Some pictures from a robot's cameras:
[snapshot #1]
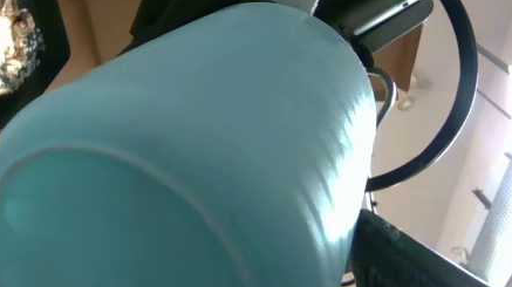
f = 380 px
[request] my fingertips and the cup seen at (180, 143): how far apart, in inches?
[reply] 2.0 inches
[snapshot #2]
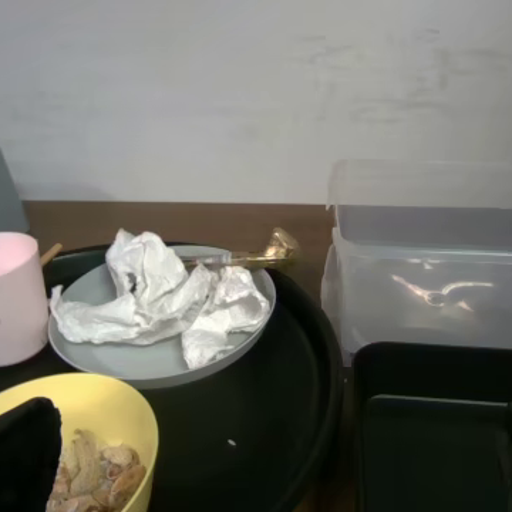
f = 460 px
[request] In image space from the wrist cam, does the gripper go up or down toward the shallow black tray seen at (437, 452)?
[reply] down
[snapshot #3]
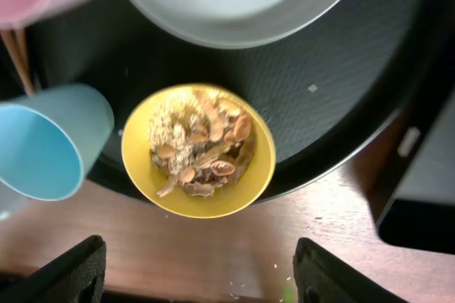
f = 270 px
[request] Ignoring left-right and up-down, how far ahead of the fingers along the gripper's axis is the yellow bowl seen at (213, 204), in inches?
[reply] 5.2 inches
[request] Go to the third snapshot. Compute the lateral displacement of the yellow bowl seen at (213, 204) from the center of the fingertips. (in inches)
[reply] right by 0.5 inches
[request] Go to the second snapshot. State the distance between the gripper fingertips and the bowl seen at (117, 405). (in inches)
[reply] 7.7 inches
